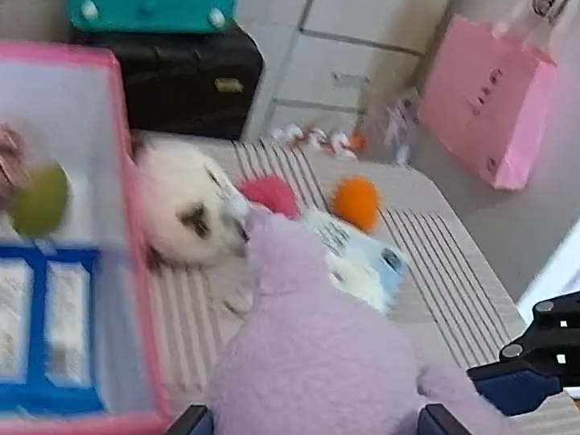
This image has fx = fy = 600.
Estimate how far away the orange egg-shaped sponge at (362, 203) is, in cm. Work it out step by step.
True size ≈ 4.0 cm
Edges: (335, 189), (379, 212)
Apparent size = sqrt((379 - 335)^2 + (212 - 189)^2) = 50 px
Distance = focal length * true size / apparent size = 600 * 4.0 / 50 = 48.0 cm
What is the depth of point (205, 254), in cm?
38.4
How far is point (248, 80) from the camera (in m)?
1.01
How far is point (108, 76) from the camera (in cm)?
36.3
